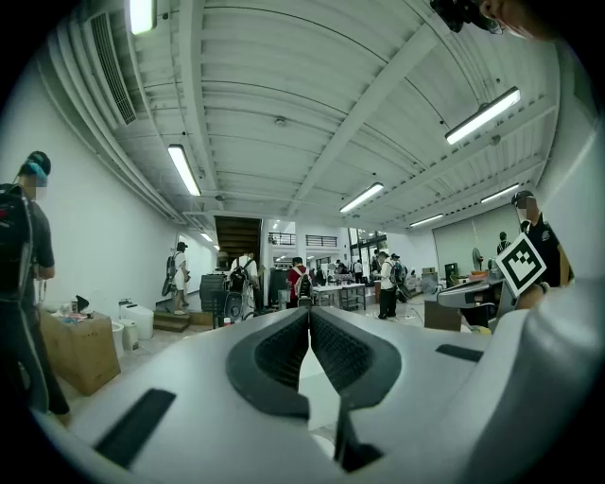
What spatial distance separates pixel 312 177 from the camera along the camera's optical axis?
2283 millimetres

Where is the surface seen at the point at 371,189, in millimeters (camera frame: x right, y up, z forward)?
(1162, 903, 2295)

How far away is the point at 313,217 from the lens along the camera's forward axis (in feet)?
13.408

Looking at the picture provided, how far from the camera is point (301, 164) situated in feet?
7.023

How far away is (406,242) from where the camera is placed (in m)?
4.946

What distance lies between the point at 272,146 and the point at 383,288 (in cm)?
348.1

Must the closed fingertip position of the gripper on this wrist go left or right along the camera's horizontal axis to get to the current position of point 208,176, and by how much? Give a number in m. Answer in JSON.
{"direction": "left", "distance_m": 1.544}

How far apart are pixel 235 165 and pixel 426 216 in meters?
5.386

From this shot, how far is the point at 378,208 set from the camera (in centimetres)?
372.1

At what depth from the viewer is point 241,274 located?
219.3 centimetres

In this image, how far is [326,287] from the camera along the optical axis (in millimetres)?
3671

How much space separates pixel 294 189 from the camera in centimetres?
287.5

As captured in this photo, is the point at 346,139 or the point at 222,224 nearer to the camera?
the point at 346,139

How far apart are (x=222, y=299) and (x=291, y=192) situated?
2578 millimetres

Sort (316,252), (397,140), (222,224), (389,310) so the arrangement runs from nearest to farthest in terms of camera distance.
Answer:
(397,140) < (389,310) < (222,224) < (316,252)

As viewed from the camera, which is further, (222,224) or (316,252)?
(316,252)

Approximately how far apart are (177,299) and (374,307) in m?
5.135

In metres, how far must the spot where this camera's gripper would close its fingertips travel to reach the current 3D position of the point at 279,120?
1.914

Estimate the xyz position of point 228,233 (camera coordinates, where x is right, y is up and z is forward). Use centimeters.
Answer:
(-227.1, 23.5, 394.3)

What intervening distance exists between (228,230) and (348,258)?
12.980 feet

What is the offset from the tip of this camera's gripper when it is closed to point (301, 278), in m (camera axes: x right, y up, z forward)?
(-0.074, -0.626, 2.419)

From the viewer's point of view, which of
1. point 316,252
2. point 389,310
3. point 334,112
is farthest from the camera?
point 316,252

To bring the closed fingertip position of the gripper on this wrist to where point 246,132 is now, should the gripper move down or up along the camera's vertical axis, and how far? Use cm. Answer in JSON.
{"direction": "up", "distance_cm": 142.5}

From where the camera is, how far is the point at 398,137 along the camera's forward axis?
1.497 metres

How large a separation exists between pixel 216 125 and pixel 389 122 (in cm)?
211.2

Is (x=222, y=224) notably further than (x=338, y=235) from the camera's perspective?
No

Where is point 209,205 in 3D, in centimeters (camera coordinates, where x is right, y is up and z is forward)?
(-232.4, 86.3, 305.5)
